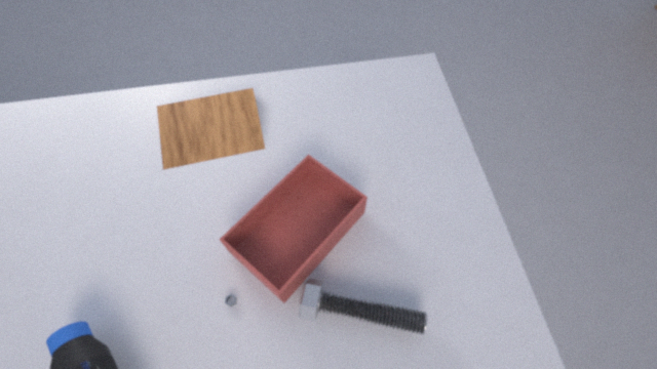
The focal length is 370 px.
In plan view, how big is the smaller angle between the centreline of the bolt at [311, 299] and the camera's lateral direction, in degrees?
12

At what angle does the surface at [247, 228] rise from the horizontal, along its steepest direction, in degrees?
89

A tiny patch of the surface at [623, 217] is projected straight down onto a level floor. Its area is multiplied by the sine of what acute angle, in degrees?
90

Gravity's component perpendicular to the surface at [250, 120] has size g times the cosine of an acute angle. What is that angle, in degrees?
9

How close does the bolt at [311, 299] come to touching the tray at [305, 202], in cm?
0.5

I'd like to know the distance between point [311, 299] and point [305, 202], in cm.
10.9

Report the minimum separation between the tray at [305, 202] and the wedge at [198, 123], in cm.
6.1

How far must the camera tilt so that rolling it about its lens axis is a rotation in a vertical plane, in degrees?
61

